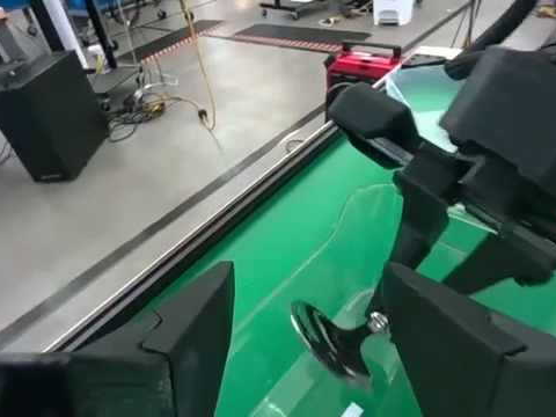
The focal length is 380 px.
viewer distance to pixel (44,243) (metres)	1.8
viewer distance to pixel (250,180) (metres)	2.0
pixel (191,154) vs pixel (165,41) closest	pixel (191,154)
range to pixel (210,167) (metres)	2.2
